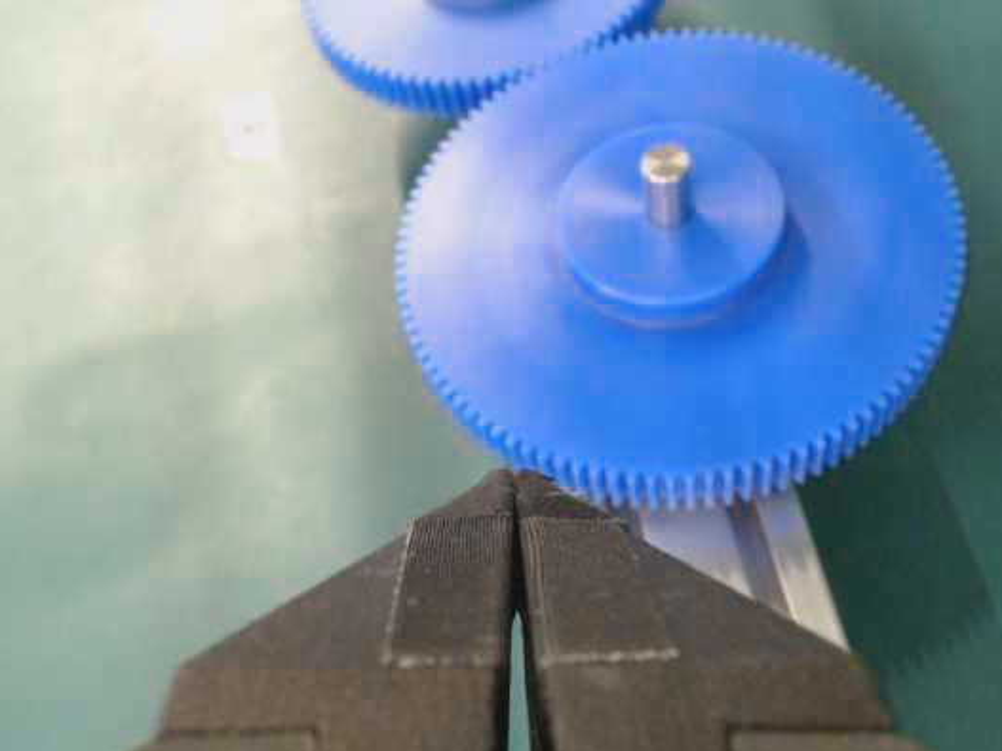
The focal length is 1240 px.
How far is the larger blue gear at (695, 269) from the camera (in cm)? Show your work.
True size: about 14.4 cm
Opposite edges: (398, 269), (963, 269)
Size in pixels = 963 - 398 = 565 px
Depth = focal length * true size / size in pixels = 1240 * 14.4 / 565 = 31.6 cm
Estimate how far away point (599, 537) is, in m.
0.12
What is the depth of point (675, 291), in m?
0.30
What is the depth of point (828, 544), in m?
0.34
